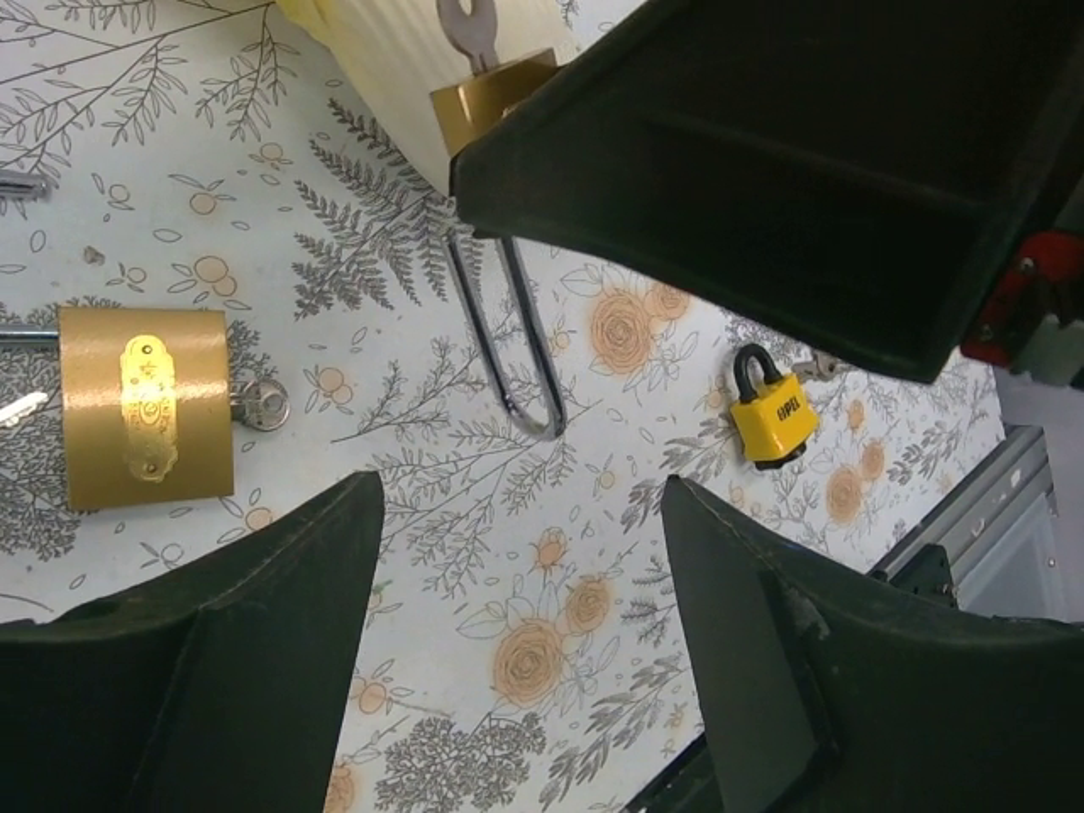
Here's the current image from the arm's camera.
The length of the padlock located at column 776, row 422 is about seven centimetres.
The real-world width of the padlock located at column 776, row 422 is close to five centimetres.
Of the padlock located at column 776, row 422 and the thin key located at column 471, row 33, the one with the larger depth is the padlock.
